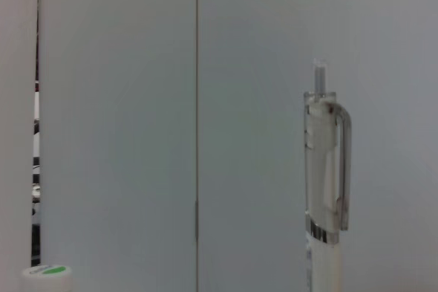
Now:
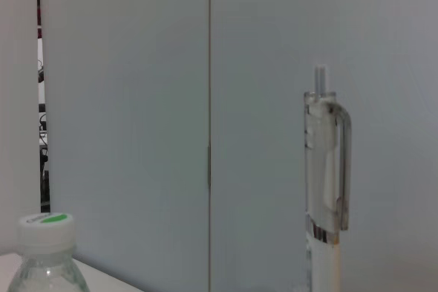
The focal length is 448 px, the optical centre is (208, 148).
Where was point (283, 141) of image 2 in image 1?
[265, 195]
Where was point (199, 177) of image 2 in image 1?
[187, 229]
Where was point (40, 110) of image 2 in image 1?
[34, 163]
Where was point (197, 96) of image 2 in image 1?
[185, 152]
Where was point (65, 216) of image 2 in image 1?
[64, 268]
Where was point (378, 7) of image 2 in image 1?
[345, 78]
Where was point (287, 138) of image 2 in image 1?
[269, 192]
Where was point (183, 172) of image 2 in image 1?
[172, 224]
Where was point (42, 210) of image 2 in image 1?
[32, 263]
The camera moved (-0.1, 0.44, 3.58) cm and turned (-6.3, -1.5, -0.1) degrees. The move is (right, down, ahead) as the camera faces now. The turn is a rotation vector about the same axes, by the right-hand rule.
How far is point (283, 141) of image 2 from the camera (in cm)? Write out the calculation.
Match in image 1: (265, 195)
Lens distortion: small
With the camera's turn undone = (265, 195) rotated by (6.3, 1.5, 0.1) degrees = (277, 146)
Parallax in x = 277 - 283 = -6 px, too small to triangulate
Depth by eye ≈ 44.0 cm
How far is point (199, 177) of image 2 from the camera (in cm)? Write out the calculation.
Match in image 1: (187, 229)
Lens distortion: small
With the camera's turn undone = (187, 229) rotated by (6.3, 1.5, 0.1) degrees = (199, 179)
Parallax in y = 179 - 177 = 2 px, too small to triangulate
Depth by eye ≈ 53.2 cm
